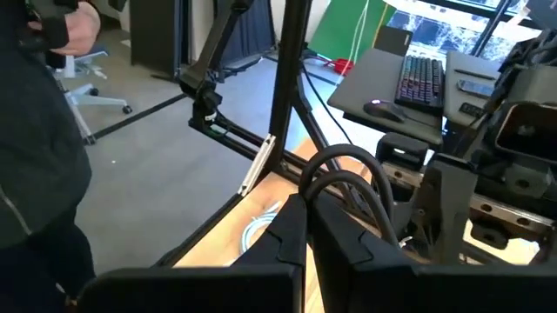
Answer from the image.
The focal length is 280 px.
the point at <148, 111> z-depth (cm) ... 231
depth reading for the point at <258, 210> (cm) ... 62
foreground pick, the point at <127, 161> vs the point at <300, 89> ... point at <300, 89>
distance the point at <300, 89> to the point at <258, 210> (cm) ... 27
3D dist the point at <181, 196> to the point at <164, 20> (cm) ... 178
